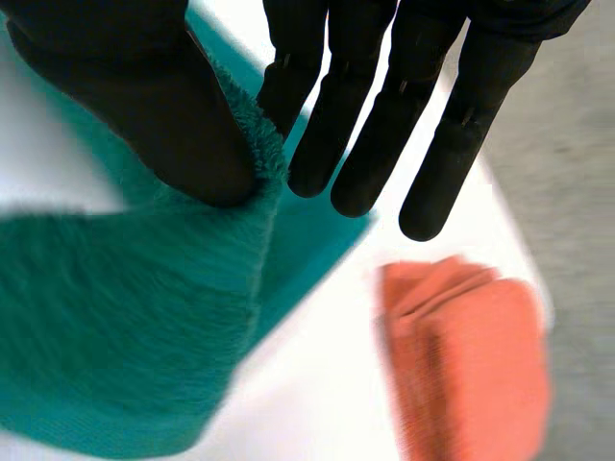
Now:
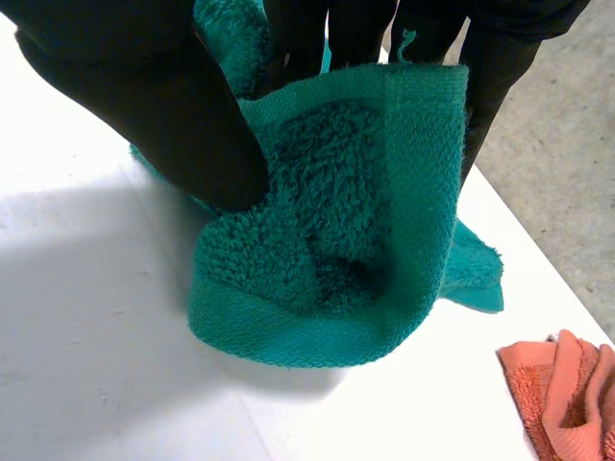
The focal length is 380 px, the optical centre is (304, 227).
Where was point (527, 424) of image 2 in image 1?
[380, 312]
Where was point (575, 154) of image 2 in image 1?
[539, 99]
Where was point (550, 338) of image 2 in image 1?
[447, 259]
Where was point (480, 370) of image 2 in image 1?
[358, 277]
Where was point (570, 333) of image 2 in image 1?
[458, 258]
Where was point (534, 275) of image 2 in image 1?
[466, 207]
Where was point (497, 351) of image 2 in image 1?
[381, 266]
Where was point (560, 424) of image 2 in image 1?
[400, 314]
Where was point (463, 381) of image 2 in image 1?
[339, 283]
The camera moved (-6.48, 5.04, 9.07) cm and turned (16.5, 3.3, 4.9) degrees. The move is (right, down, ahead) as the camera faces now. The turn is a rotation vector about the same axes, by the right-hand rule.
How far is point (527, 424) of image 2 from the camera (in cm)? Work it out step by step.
Same point in image 1: (380, 312)
Lens distortion: small
Corrected for the turn = (380, 312) rotated by (-16.5, -3.3, -4.9) degrees = (377, 430)
Parallax in x = 377 − 527 = -150 px
Pixels from centre = 377 − 304 = 73 px
Depth = (focal length × move right − pixels from centre × move ahead) / parallax = (380 × (-6.48) − 73 × 9.07) / (-150) = (-2462.4 − 662.11) / (-150) = -3124.51 / (-150) = 20.8 cm
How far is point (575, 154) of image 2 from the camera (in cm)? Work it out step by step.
Same point in image 1: (539, 99)
Lens distortion: small
Corrected for the turn = (539, 99) rotated by (-16.5, -3.3, -4.9) degrees = (491, 198)
Parallax in x = 491 − 575 = -84 px
Pixels from centre = 491 − 304 = 187 px
Depth = (focal length × move right − pixels from centre × move ahead) / parallax = (380 × (-6.48) − 187 × 9.07) / (-84) = (-2462.4 − 1696.09) / (-84) = -4158.49 / (-84) = 49.5 cm
